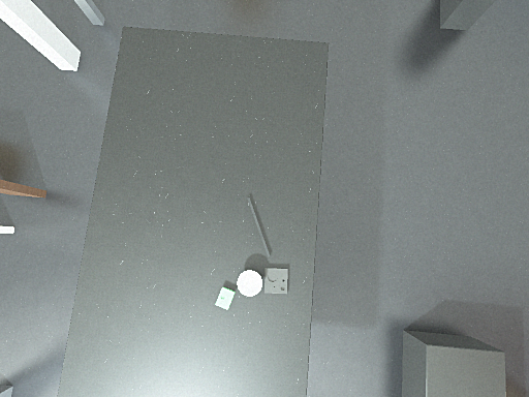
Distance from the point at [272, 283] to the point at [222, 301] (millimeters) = 189
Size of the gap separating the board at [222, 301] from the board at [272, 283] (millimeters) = 106
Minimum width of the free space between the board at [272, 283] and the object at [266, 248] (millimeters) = 40
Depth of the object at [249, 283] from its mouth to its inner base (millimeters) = 31
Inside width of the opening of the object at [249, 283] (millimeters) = 87
